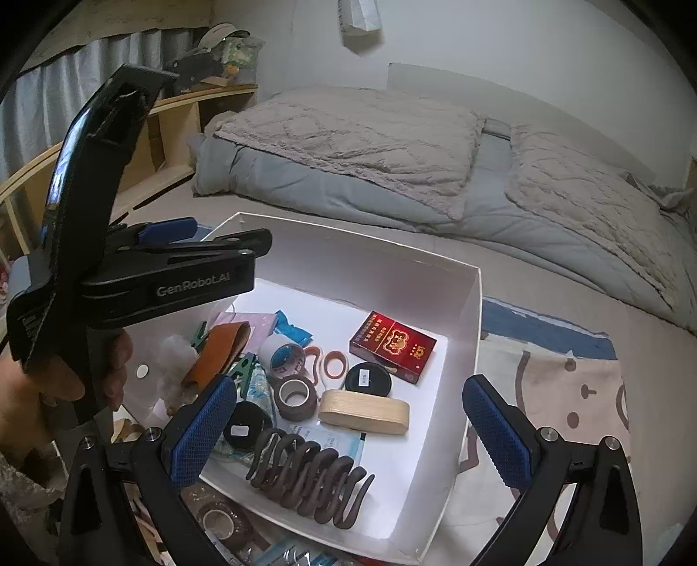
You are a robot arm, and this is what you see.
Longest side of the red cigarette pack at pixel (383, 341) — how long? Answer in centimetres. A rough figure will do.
Maybe 9 cm.

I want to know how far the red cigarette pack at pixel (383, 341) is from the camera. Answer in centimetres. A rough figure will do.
About 30 cm from the camera.

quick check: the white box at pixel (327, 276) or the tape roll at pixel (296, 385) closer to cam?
The tape roll is closer to the camera.

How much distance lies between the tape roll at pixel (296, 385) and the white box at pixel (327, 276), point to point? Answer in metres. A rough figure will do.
0.15 m or so.

